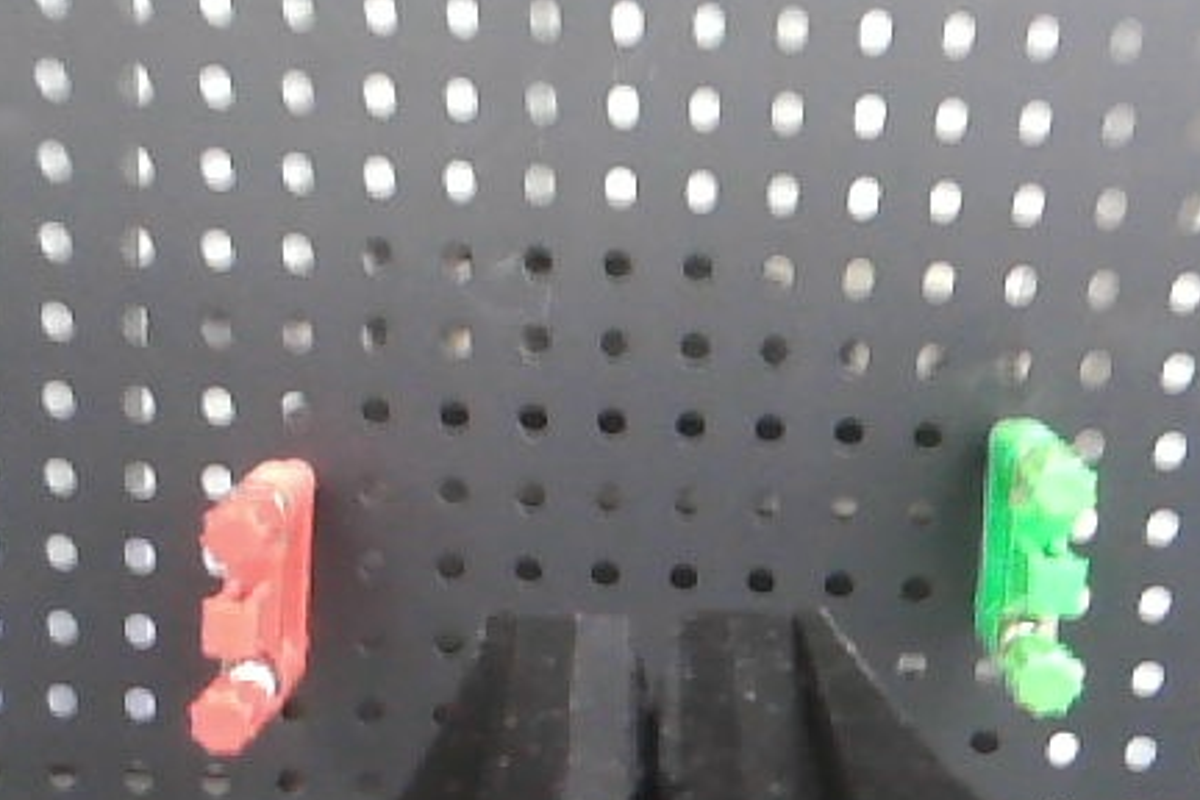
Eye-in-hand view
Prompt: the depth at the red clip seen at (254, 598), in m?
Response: ~0.256 metres

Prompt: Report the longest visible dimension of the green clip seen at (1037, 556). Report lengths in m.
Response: ~0.056 metres

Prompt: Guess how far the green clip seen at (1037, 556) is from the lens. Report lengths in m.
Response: ~0.257 metres

